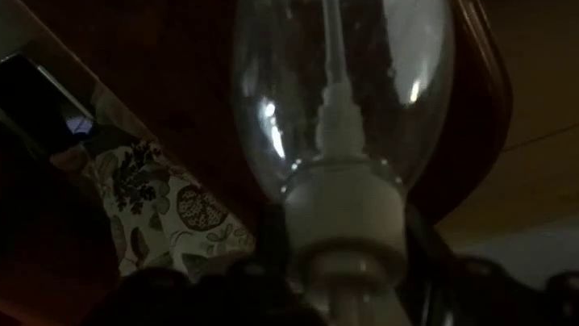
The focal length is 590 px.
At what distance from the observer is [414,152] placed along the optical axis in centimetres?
17.4

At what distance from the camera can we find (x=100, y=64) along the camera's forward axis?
1.457 feet

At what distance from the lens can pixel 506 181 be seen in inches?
34.18

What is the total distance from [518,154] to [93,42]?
25.19 inches

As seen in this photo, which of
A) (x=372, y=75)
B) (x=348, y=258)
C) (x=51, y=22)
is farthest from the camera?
(x=51, y=22)

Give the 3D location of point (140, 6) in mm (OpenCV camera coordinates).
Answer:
(-105, -110, 410)

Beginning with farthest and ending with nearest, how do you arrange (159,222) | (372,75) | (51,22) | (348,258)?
(159,222) > (51,22) > (372,75) > (348,258)

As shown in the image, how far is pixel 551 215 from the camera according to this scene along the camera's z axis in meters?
0.83

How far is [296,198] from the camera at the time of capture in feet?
0.50

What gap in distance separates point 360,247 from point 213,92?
341mm

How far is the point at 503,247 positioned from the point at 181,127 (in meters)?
0.55

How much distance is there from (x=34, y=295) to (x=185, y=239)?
0.80 m

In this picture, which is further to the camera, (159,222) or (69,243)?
(69,243)

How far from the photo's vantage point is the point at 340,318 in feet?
0.45

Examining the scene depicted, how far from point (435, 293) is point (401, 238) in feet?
0.05

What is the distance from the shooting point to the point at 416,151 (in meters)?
0.17

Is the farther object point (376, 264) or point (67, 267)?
point (67, 267)

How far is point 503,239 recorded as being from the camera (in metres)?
0.85

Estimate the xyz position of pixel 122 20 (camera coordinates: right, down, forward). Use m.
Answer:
(-0.120, -0.102, 0.418)

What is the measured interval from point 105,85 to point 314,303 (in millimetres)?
365

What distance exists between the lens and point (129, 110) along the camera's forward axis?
47.8 cm

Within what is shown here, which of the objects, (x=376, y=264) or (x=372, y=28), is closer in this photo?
(x=376, y=264)

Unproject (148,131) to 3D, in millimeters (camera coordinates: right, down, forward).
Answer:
(-120, -27, 496)
